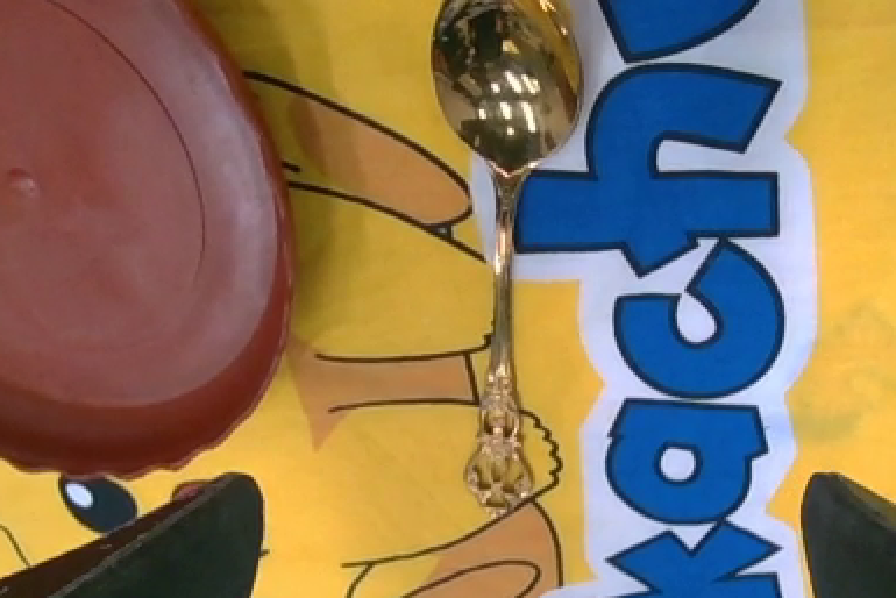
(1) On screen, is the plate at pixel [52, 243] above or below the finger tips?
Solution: above
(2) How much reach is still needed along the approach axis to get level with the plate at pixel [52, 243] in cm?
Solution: 11 centimetres
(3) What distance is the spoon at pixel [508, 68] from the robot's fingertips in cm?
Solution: 9 centimetres
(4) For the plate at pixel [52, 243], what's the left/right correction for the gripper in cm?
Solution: 14 centimetres left
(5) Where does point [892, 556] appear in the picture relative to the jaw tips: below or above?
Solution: below
